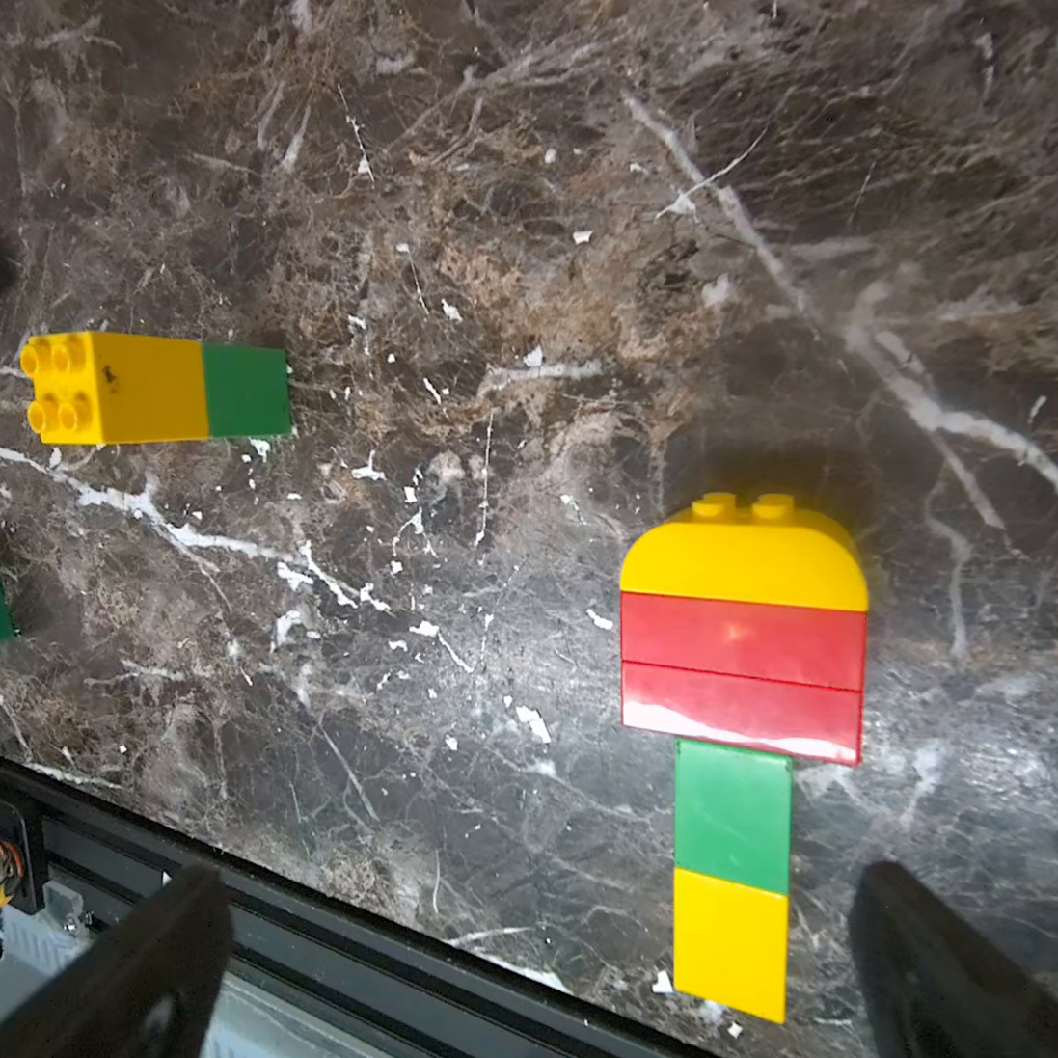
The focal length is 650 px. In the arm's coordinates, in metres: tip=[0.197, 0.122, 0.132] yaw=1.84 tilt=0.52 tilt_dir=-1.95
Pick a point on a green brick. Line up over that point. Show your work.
Green brick: pixel (732, 800)
Where the gripper would land: (686, 674)
Offset right in the image ≈ 0.014 m
Offset up in the image ≈ -0.033 m
Image right, in the arm's axes = (cos(yaw), sin(yaw)) = (cos(1.84), sin(1.84)) = (-0.266, 0.964)
Image up, in the arm's axes = (-sin(yaw), cos(yaw)) = (-0.964, -0.266)
Move = offset right * image right + offset up * image up = 0.014 * (-0.266, 0.964) + (-0.033) * (-0.964, -0.266) = (0.028, 0.022) m
New position = tip + move = (0.197, 0.122) + (0.028, 0.022) = (0.225, 0.144) m
Distance to move = sqrt(0.028^2 + 0.022^2) = 0.036 m
Lined up to begin with (within 0.02 m)? 0.036 >= 0.02, so no
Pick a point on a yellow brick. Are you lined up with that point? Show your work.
Yellow brick: pixel (726, 916)
Where the gripper would land: (686, 674)
Offset right in the image ≈ 0.015 m
Offset up in the image ≈ -0.067 m
Image right, in the arm's axes = (cos(yaw), sin(yaw)) = (cos(1.84), sin(1.84)) = (-0.266, 0.964)
Image up, in the arm's axes = (-sin(yaw), cos(yaw)) = (-0.964, -0.266)
Move = offset right * image right + offset up * image up = 0.015 * (-0.266, 0.964) + (-0.067) * (-0.964, -0.266) = (0.061, 0.032) m
New position = tip + move = (0.197, 0.122) + (0.061, 0.032) = (0.258, 0.154) m
Distance to move = sqrt(0.061^2 + 0.032^2) = 0.069 m
Lined up (within 0.02 m)? 0.069 >= 0.02, so no
